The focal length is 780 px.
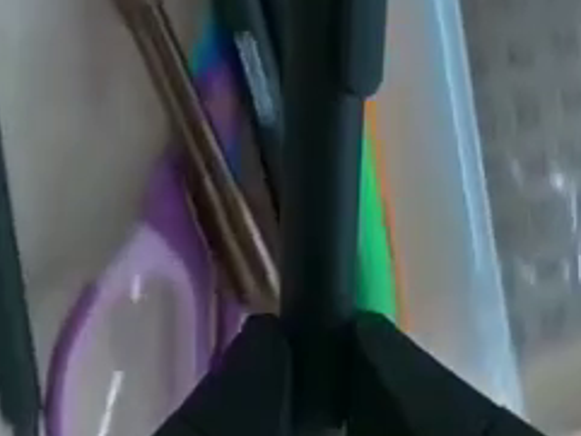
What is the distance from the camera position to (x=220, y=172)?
0.597 ft

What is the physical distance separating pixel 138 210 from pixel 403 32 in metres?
0.081

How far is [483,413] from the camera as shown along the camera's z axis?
0.247 ft

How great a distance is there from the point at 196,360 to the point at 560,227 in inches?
4.62

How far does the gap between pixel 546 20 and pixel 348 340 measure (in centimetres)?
16.1

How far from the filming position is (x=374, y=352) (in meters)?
0.091

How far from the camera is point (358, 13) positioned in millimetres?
95

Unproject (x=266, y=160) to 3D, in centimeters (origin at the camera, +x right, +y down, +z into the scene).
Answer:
(-0.6, -1.4, 18.7)

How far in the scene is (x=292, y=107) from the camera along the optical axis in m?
0.098

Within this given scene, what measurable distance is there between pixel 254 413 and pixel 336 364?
2.6cm

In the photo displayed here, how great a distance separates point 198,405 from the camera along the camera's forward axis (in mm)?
76

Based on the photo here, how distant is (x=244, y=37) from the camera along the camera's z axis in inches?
7.06

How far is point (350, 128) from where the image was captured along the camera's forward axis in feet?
0.320

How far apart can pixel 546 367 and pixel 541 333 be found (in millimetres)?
12

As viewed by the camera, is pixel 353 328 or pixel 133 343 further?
pixel 133 343

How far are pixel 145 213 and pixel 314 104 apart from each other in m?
0.098

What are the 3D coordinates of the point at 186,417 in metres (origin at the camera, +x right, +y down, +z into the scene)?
(-0.010, 0.019, 0.074)

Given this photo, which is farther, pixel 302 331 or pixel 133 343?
pixel 133 343

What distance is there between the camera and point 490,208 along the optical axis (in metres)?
0.227

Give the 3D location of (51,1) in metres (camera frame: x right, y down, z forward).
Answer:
(-0.054, -0.049, 0.174)

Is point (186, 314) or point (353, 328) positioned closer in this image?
point (353, 328)
